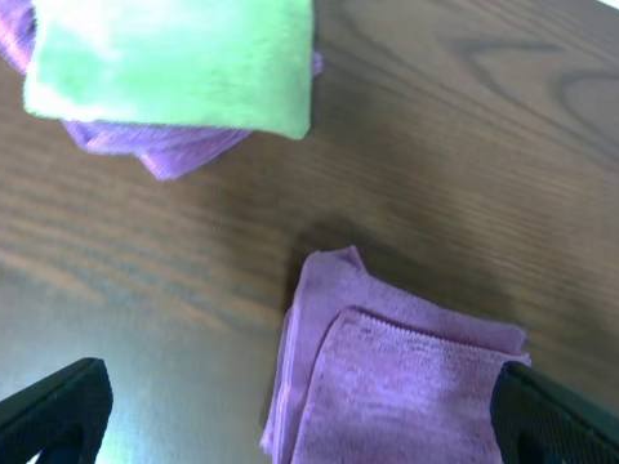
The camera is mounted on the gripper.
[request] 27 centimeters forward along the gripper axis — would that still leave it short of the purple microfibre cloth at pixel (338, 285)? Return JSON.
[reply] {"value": false}
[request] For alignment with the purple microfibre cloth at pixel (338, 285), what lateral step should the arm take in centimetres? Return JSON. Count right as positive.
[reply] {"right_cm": 2.2}
